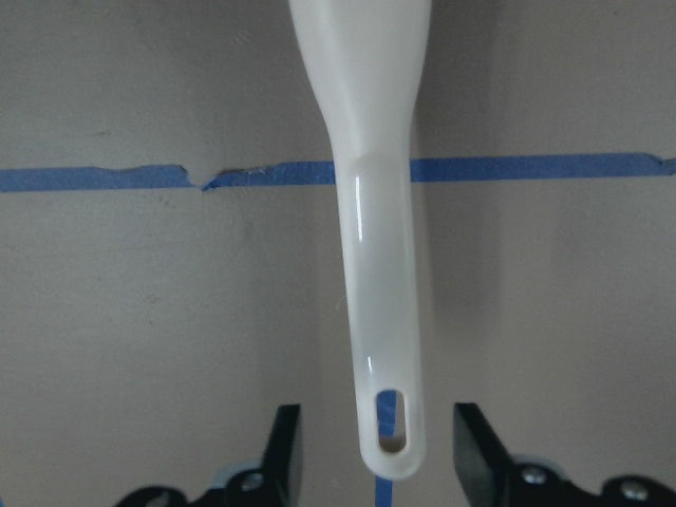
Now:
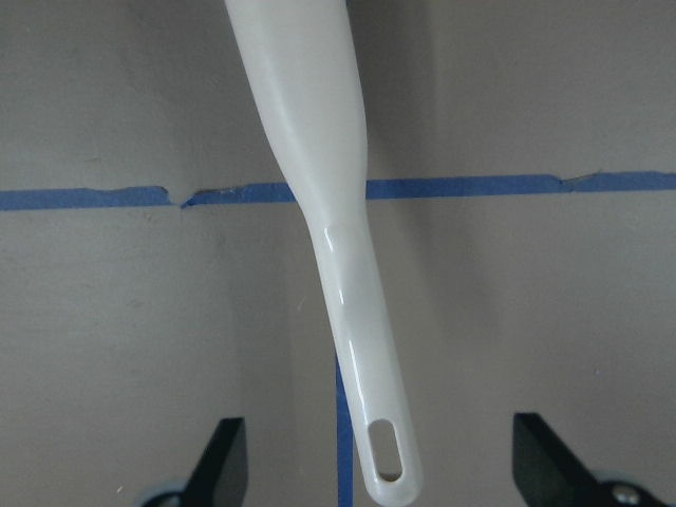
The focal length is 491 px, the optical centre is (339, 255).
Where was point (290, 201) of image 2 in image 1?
[330, 182]
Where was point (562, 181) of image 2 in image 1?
[662, 161]
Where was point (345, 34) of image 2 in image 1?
out of view
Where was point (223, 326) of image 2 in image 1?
[250, 326]
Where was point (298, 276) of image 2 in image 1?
[337, 270]
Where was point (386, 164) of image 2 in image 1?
[447, 139]
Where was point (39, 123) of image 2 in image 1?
[38, 89]
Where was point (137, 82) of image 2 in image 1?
[150, 40]
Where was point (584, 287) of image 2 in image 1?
out of view
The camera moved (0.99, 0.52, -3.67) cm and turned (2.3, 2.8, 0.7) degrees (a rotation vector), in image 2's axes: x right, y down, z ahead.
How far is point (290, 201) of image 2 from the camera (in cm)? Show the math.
In image 1: (330, 182)
Lens distortion: small
Without the rotation = (330, 182) rotated by (-2.3, -2.8, -0.7) degrees = (305, 202)
Shift in x = 305 - 290 = 15 px
Pixels from centre = 305 - 339 = -34 px
Depth = (focal length * move right - pixels from centre * move ahead) / shift = (491 * 0.99 - (-34) * (-3.67)) / 15 = (486.09 - 124.78) / 15 = 361.31 / 15 = 24.1 cm
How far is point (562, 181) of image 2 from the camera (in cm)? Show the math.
In image 1: (662, 161)
Lens distortion: small
Without the rotation = (662, 161) rotated by (-2.3, -2.8, -0.7) degrees = (626, 180)
Shift in x = 626 - 562 = 64 px
Pixels from centre = 626 - 339 = 287 px
Depth = (focal length * move right - pixels from centre * move ahead) / shift = (491 * 0.99 - 287 * (-3.67)) / 64 = (486.09 - (-1053.29)) / 64 = 1539.38 / 64 = 24.1 cm
